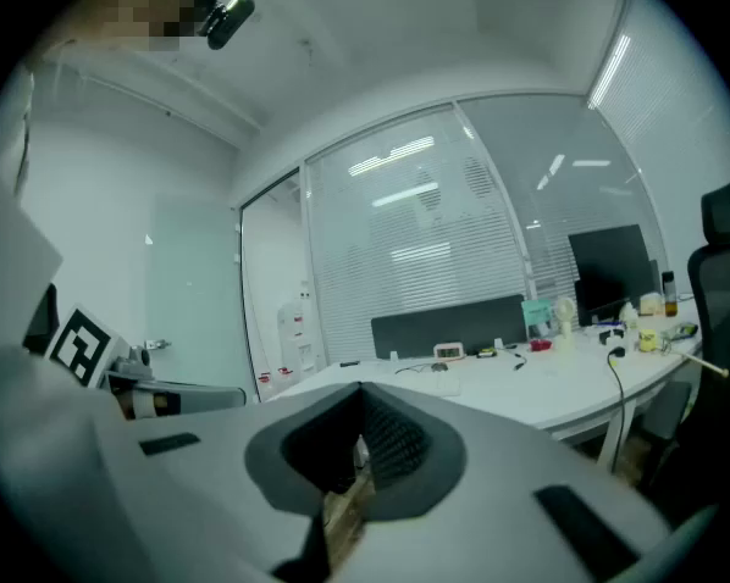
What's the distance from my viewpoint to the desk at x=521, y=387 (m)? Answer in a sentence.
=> The z-distance from the camera to the desk at x=521, y=387 is 0.41 m.
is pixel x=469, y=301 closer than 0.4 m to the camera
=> Nope
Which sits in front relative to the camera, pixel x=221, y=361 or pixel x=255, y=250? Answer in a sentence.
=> Between pixel x=221, y=361 and pixel x=255, y=250, the lens is nearest to pixel x=221, y=361.
